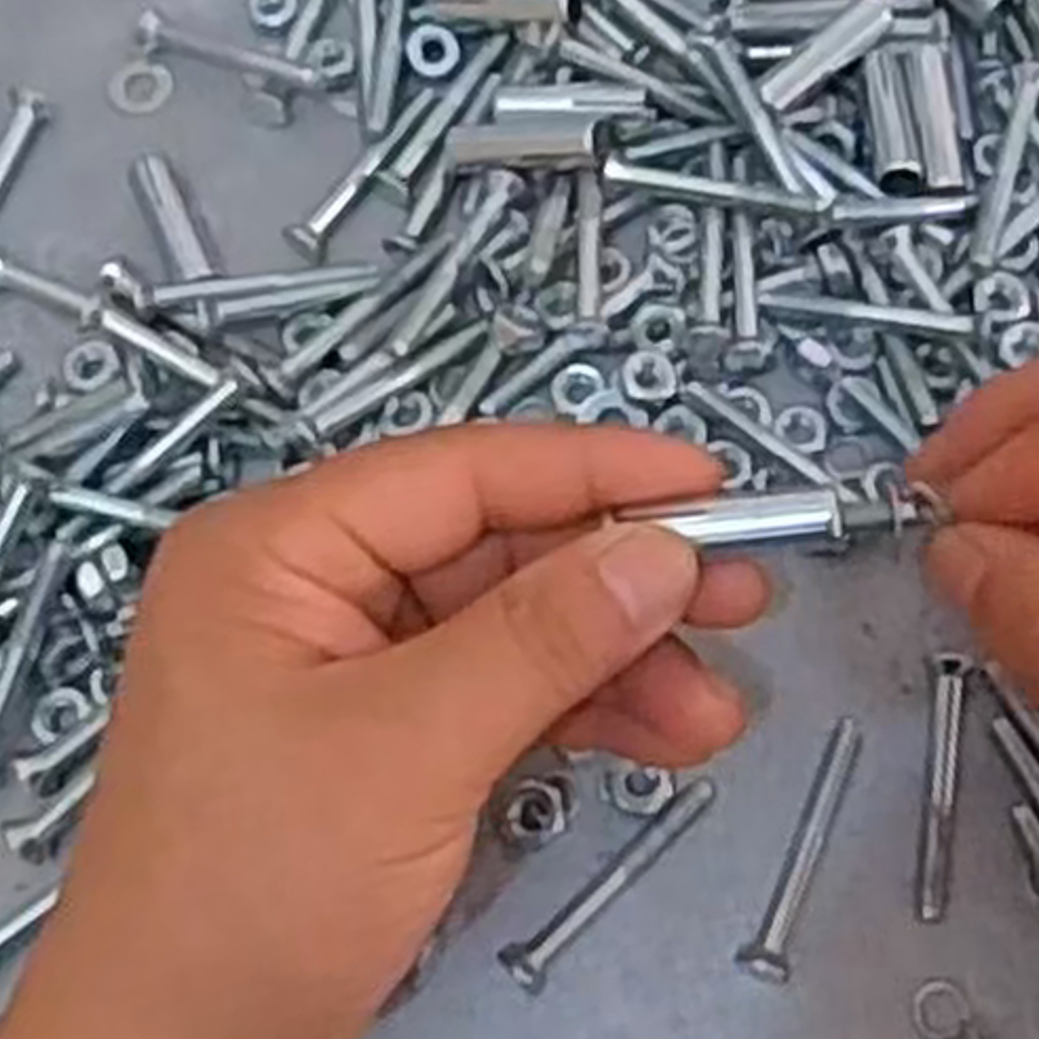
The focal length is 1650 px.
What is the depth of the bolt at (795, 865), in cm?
34.8
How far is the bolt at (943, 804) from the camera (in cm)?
35.4
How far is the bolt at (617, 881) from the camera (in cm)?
34.5
